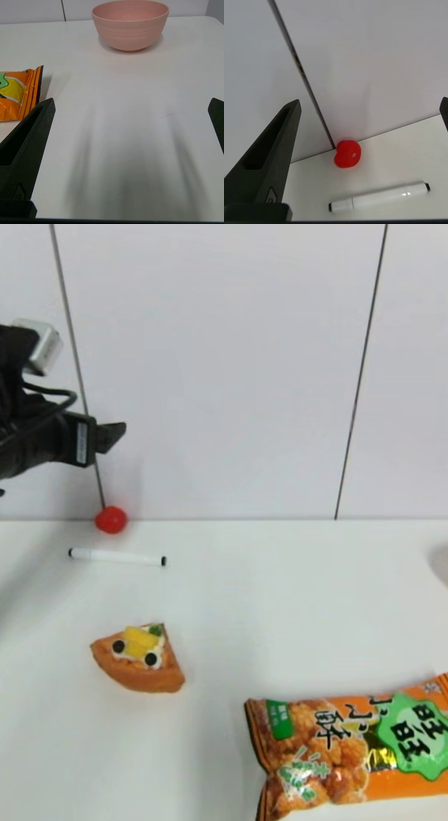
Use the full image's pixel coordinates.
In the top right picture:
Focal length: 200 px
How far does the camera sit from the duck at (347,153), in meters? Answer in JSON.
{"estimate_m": 0.343}
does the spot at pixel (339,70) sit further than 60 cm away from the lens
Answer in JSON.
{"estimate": false}
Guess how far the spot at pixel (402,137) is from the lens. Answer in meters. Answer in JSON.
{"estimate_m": 0.365}
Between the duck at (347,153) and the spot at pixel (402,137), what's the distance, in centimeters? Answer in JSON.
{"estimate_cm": 10.9}
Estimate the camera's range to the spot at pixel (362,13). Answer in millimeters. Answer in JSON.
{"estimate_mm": 212}
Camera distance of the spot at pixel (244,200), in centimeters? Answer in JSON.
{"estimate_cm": 6.6}
